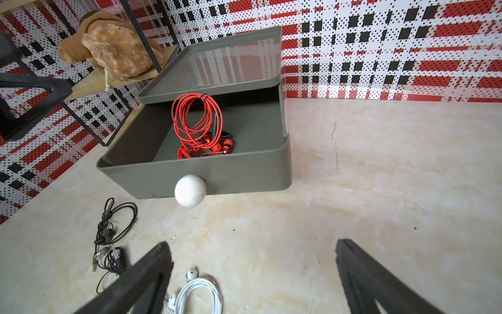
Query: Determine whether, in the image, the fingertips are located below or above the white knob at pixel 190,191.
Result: Below
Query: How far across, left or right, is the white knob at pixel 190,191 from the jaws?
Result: Left 5.8 centimeters
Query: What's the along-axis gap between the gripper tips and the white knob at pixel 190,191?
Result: 6.6 centimeters
